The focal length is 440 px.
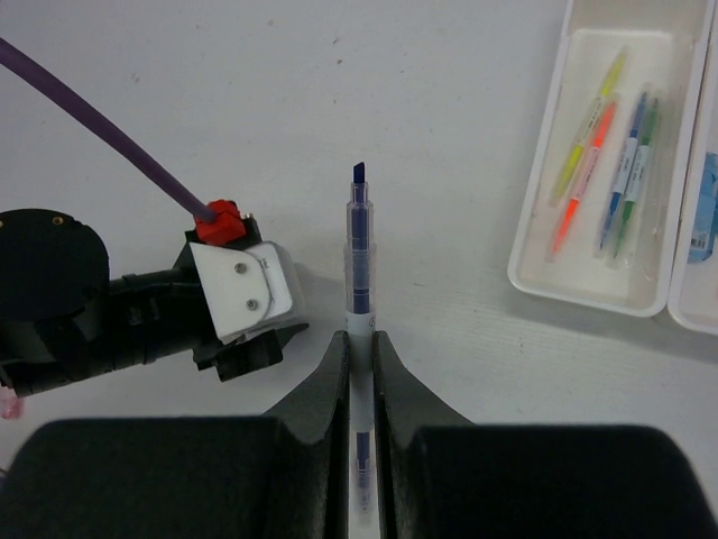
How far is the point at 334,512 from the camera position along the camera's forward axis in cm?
6.2

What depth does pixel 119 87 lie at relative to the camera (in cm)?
53.5

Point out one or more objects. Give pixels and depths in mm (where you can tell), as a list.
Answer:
- white tray (578, 294)
- blue marker (359, 263): 131 mm
- green pen (640, 168): 344 mm
- yellow highlighter (589, 124): 367 mm

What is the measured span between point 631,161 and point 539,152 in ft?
0.297

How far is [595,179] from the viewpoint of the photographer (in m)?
0.357

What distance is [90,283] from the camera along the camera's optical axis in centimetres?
19.4

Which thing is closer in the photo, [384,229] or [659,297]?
[659,297]

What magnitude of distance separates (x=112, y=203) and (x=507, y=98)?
434mm

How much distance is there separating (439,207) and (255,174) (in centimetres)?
19.3

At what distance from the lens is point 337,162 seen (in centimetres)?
43.0

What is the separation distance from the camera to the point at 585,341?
0.337m

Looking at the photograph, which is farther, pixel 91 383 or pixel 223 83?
pixel 223 83

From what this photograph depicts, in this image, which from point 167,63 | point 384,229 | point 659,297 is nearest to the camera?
point 659,297

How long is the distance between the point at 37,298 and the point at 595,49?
17.50 inches

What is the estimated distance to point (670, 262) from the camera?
10.99 inches

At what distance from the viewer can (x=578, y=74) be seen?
382 millimetres

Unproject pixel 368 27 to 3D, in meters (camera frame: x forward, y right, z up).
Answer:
(0.457, 0.001, 0.260)

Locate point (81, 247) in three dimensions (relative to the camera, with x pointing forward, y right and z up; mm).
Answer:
(198, -130, 13)
